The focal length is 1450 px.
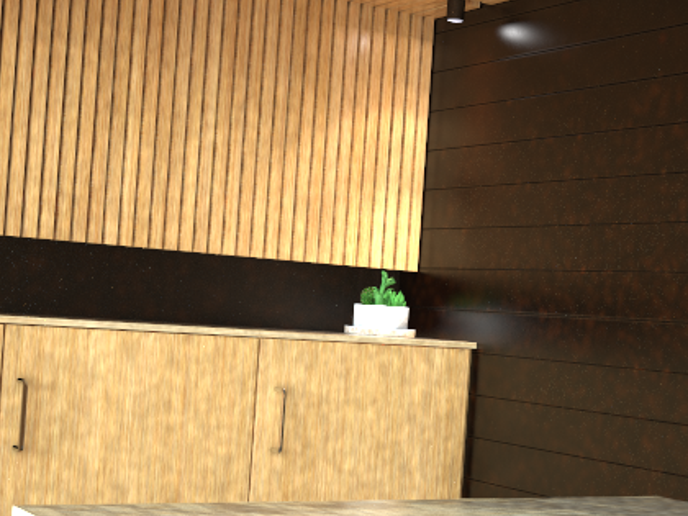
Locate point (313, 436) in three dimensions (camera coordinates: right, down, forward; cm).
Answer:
(-15, 88, 713)

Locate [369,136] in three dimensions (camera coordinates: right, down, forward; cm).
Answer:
(14, -66, 798)

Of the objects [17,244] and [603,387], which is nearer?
[603,387]

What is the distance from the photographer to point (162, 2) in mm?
7399

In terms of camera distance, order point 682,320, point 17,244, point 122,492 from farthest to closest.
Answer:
point 17,244 > point 122,492 > point 682,320

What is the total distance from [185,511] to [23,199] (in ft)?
13.8

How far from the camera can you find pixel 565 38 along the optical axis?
7.13 meters

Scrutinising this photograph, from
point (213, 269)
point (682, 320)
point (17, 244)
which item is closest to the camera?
point (682, 320)

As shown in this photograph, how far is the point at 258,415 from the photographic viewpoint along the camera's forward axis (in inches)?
275

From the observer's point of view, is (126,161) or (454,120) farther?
(454,120)

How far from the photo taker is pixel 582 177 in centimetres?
692

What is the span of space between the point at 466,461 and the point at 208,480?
1469 mm

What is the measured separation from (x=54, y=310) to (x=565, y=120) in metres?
2.70

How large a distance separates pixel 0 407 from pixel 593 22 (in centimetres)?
326

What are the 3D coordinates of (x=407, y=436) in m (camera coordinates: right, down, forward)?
(0.32, 0.91, 7.39)

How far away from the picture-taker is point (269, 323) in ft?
26.0

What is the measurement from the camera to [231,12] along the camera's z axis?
24.9 ft

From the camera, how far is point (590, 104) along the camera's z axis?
6916 mm

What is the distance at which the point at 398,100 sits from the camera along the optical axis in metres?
8.07

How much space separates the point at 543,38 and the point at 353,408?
6.85 feet

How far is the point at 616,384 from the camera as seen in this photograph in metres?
6.58

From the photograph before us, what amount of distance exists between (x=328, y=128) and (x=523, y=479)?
2.16 metres

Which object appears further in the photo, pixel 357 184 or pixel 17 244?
pixel 357 184
